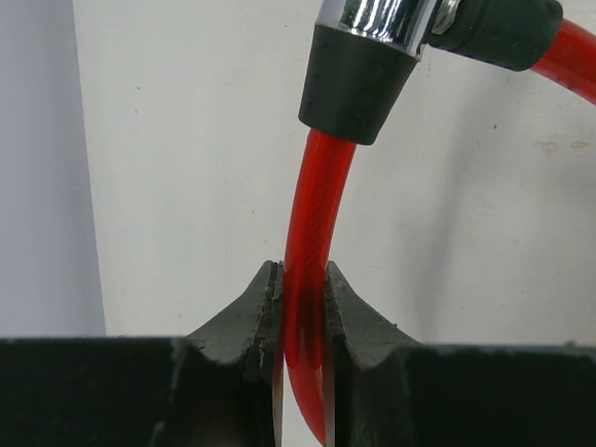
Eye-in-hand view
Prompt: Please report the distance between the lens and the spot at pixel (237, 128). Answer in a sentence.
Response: The camera's distance to the spot at pixel (237, 128) comes out to 33.4 cm.

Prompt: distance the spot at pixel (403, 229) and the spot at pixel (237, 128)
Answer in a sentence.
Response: The direct distance between the spot at pixel (403, 229) and the spot at pixel (237, 128) works out to 16.2 cm.

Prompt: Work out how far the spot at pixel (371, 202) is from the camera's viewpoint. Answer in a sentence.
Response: The range from the camera to the spot at pixel (371, 202) is 26.9 cm.

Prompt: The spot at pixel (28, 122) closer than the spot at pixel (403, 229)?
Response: no

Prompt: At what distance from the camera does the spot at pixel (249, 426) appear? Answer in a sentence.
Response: The range from the camera to the spot at pixel (249, 426) is 6.3 cm.

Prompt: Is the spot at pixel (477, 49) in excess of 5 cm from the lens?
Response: yes

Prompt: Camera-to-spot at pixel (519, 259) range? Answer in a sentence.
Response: The spot at pixel (519, 259) sits 21.8 cm from the camera.

